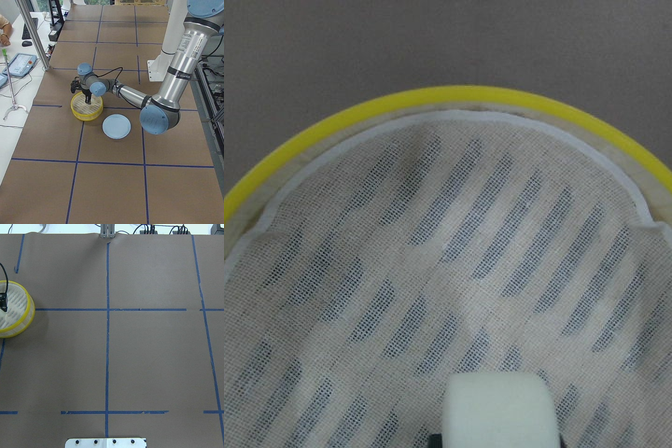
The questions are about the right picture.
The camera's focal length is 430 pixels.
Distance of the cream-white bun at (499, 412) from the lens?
about 12.7 cm

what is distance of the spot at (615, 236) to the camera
about 19.2 cm

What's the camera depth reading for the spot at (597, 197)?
about 19.0 cm

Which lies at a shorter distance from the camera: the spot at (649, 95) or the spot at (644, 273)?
the spot at (644, 273)

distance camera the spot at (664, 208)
about 17.0 cm

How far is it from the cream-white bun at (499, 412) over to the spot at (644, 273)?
about 10.2 cm

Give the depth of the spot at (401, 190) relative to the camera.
about 19.0 cm

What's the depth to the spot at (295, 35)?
about 21.4 cm

